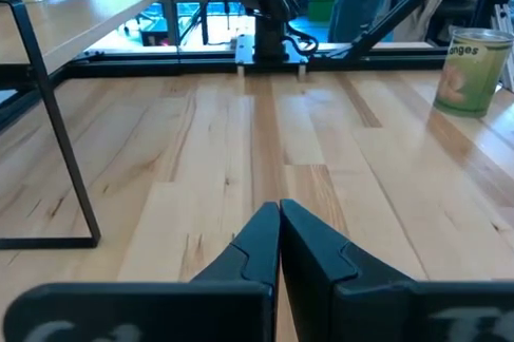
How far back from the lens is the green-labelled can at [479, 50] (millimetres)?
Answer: roughly 401 mm
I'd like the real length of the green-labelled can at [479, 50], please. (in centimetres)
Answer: roughly 11.0 cm
